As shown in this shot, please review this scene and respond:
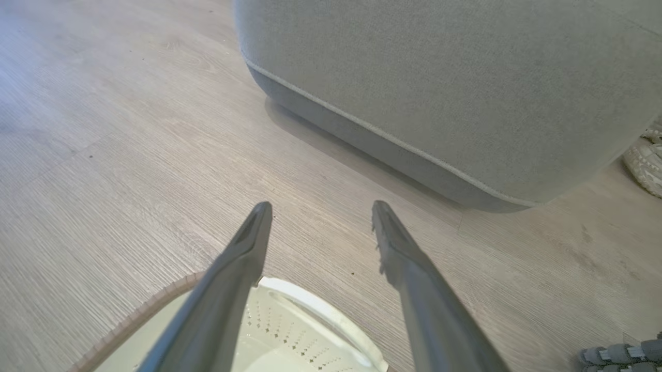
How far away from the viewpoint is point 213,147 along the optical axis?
479mm

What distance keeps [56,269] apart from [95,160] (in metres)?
0.19

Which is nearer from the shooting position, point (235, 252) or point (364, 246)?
point (235, 252)

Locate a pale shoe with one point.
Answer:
(646, 160)

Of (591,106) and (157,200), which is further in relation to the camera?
(157,200)

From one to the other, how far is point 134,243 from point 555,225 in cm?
75.7

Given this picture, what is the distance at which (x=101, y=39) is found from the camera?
627 millimetres

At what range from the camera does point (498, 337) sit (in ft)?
1.17

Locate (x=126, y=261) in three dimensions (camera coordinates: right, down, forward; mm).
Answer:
(-277, 113, 340)

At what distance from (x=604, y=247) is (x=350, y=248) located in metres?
0.54

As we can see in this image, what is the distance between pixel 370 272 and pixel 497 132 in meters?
0.26

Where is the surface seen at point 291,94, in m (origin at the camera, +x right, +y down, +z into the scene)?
(-0.064, -0.149, 0.446)

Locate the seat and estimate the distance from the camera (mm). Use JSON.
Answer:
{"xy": [466, 92], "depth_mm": 294}

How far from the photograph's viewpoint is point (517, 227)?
48.0 centimetres

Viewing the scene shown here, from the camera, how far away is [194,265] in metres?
0.35

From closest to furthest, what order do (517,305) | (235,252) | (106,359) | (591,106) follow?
(235,252) → (106,359) → (591,106) → (517,305)

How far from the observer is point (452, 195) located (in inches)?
16.68

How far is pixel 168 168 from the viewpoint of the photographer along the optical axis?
1.429 feet

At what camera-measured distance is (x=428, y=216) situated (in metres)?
0.46
